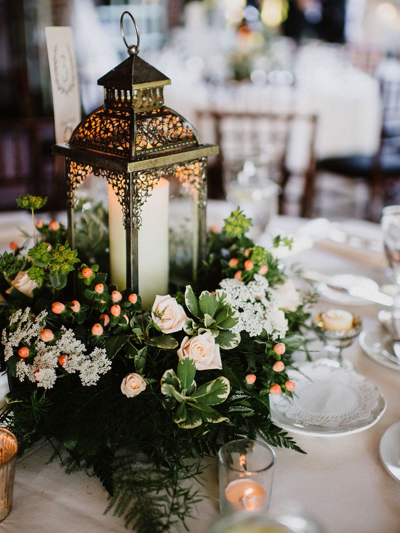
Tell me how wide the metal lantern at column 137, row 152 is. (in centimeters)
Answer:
17.3 centimeters
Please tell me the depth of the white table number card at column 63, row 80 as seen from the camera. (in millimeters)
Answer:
1121 millimeters
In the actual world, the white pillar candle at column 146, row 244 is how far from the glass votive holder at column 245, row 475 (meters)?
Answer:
0.322 meters
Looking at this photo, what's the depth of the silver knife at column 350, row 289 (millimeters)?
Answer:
1338 millimeters
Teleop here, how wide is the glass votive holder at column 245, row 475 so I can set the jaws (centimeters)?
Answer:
5.3 centimeters
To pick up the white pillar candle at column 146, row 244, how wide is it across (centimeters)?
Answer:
6.8 centimeters
